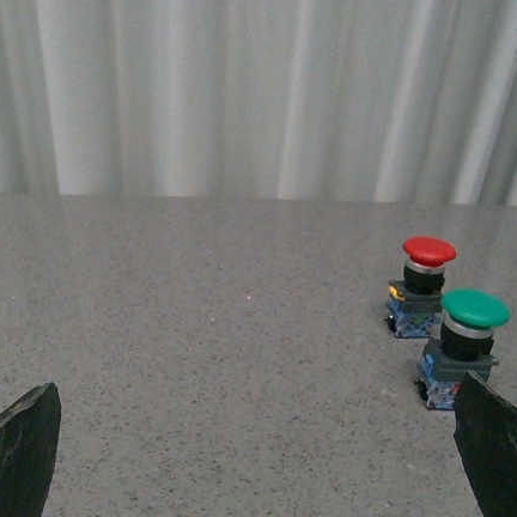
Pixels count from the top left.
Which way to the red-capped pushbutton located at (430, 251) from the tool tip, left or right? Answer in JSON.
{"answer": "right"}
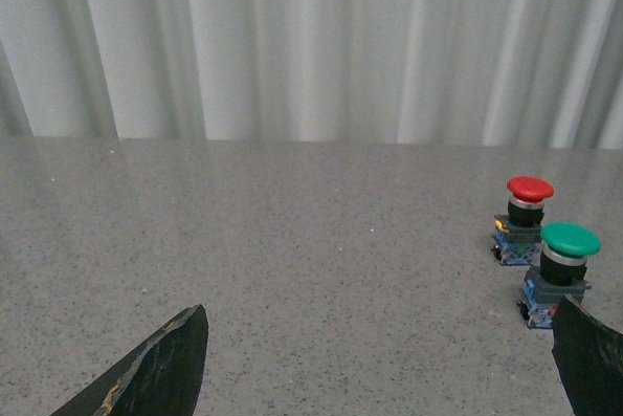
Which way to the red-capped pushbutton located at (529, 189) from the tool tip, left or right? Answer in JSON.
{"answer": "right"}
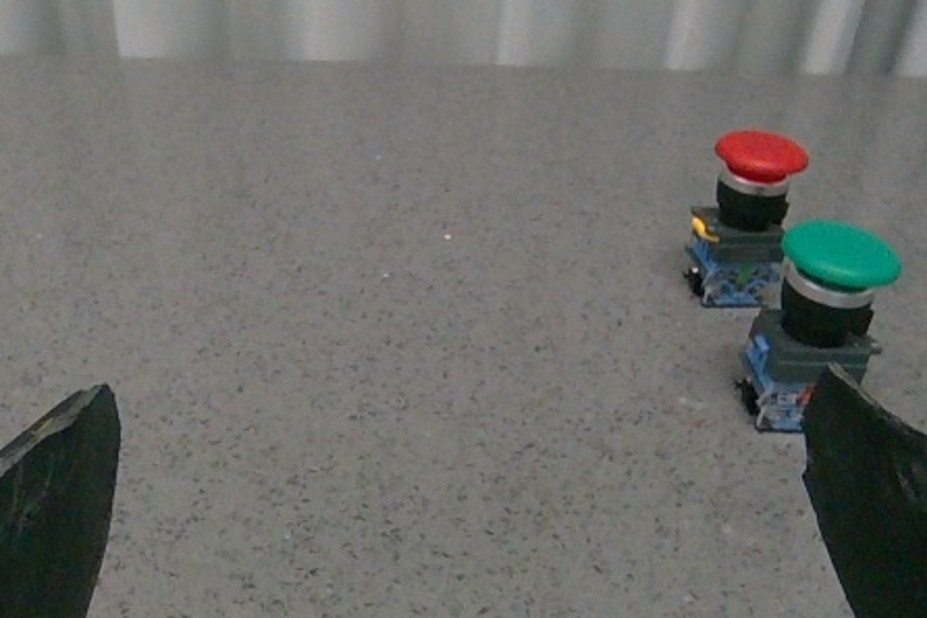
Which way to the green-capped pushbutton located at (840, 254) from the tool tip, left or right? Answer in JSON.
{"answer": "right"}
